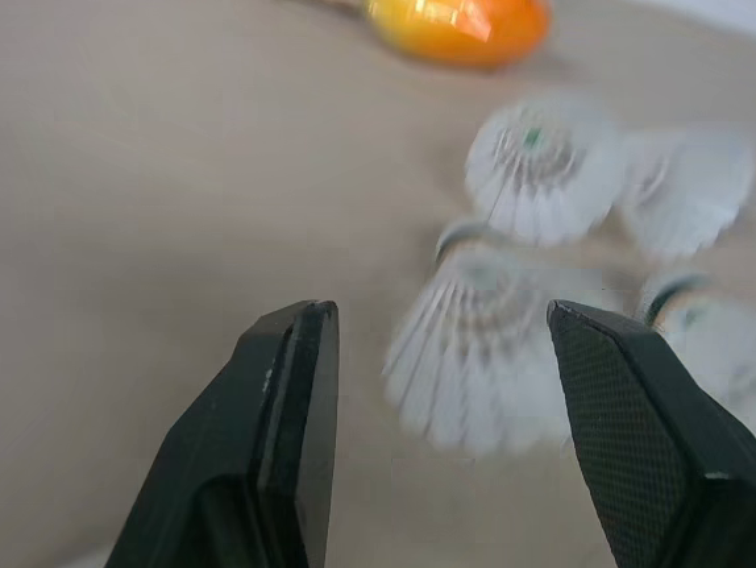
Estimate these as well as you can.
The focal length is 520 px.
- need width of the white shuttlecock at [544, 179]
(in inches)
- 2.5 in
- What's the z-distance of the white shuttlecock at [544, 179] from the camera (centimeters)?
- 20.8 cm
